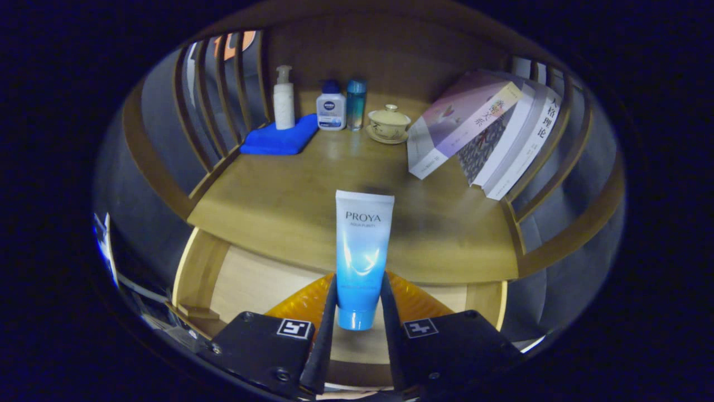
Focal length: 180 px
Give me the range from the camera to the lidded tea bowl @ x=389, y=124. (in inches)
11.5 inches from the camera.
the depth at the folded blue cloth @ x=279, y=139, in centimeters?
Approximately 29.5 centimeters.
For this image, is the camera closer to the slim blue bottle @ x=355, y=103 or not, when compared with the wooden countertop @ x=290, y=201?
No.
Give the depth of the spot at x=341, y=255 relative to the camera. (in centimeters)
Roughly 11.9 centimeters from the viewpoint.
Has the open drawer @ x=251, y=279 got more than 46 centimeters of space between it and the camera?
No.
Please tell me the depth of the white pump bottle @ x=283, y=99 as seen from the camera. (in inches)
Estimated at 11.4 inches.
